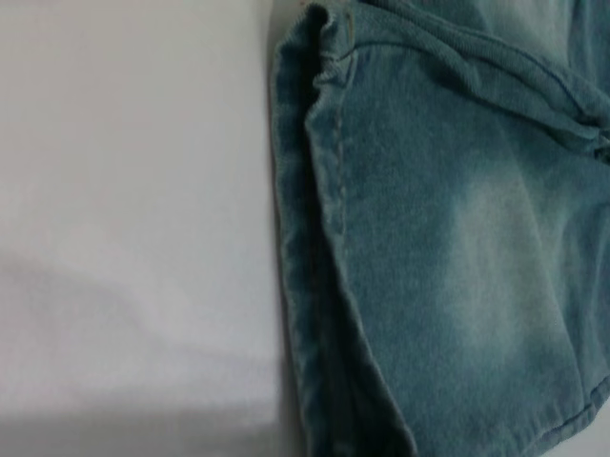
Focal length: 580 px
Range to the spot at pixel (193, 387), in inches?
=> That's 5.8 inches.
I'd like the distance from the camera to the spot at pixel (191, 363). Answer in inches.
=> About 5.8 inches.
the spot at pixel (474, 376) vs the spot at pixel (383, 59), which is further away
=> I think the spot at pixel (474, 376).
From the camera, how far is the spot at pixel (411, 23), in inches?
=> Estimated at 8.5 inches.
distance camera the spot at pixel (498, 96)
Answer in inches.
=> Its depth is about 10.6 inches.
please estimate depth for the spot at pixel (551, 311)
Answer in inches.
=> The spot at pixel (551, 311) sits about 13.1 inches away.
